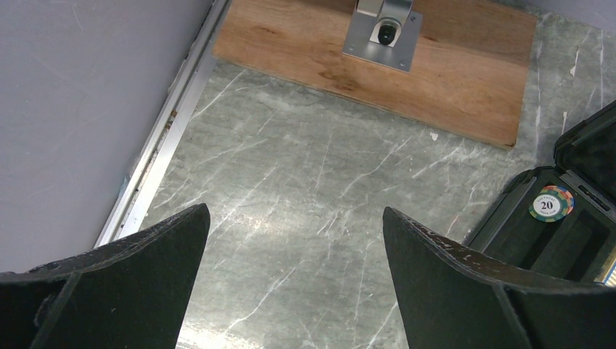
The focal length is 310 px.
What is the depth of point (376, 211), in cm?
41.2
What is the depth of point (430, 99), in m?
0.438
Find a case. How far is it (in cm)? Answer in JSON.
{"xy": [563, 249], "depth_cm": 37.8}
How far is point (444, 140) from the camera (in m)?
0.438
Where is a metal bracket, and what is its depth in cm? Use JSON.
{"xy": [379, 14], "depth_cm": 39.4}
